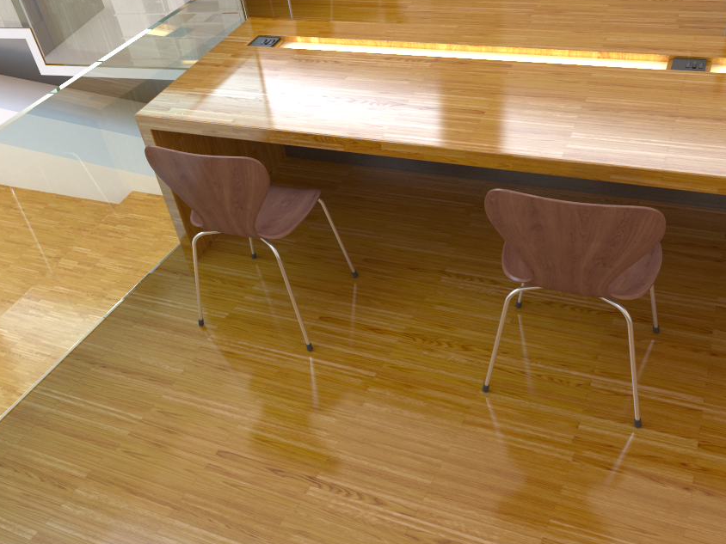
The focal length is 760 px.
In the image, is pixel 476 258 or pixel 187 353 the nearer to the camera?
pixel 187 353

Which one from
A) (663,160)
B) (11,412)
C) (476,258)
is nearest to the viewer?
(663,160)

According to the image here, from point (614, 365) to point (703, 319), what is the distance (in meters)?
0.33

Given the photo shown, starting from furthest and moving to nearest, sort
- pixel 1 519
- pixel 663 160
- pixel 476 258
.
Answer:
pixel 476 258
pixel 1 519
pixel 663 160

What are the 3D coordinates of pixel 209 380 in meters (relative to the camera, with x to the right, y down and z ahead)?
(-0.47, 0.33, 2.34)

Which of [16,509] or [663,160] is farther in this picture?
[16,509]

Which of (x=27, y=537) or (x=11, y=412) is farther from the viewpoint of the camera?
(x=11, y=412)

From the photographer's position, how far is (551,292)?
244cm

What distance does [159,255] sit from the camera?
280cm

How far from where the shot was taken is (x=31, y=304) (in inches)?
91.5

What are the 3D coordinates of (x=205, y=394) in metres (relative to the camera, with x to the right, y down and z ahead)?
(-0.48, 0.37, 2.29)

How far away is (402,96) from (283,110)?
0.37 m

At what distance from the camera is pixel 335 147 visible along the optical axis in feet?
7.19

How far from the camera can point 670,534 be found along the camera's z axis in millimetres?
1779

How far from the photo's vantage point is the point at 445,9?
10.9 feet

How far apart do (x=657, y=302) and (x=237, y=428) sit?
1.32 meters

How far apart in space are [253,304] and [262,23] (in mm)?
1089

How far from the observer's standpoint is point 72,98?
7.54 feet

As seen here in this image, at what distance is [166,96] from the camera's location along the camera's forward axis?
2.50 m

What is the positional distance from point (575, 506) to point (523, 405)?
1.09 feet

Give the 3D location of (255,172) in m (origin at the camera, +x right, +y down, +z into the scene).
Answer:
(-0.28, -0.26, 1.98)

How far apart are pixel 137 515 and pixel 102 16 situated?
2.13m

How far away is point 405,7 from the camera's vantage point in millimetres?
3408
